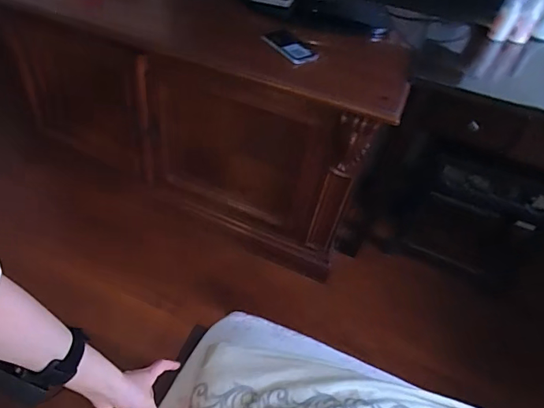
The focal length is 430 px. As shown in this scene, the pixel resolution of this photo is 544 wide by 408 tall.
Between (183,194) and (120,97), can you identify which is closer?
(120,97)

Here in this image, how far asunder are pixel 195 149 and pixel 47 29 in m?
0.594

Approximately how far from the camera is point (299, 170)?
1.275 metres

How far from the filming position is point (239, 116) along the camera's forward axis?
1214 millimetres

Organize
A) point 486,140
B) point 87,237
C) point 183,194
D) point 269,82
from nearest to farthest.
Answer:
point 269,82 → point 486,140 → point 183,194 → point 87,237

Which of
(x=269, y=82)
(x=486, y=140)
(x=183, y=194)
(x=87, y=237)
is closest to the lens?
(x=269, y=82)

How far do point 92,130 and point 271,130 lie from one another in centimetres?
78.1

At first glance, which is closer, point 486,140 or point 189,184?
point 486,140

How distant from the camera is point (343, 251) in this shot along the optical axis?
1685 mm

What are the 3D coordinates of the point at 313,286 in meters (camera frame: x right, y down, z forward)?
(0.134, 0.286, 1.543)

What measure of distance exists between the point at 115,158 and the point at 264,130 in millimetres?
727

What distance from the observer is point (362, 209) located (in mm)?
1660

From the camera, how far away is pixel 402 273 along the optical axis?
1609 mm

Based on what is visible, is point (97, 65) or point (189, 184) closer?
point (97, 65)

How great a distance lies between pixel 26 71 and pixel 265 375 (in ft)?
4.461

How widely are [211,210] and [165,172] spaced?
22.8cm

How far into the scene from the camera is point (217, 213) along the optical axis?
1555 millimetres

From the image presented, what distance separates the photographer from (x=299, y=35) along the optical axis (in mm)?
1300

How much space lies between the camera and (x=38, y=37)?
4.079 feet

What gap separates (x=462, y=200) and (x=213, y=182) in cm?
84.3

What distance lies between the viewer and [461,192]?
148.0 cm

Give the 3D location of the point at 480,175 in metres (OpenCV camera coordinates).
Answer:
(0.604, -0.088, 1.359)

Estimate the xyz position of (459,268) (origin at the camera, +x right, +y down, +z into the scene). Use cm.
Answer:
(62.5, 21.5, 156.6)
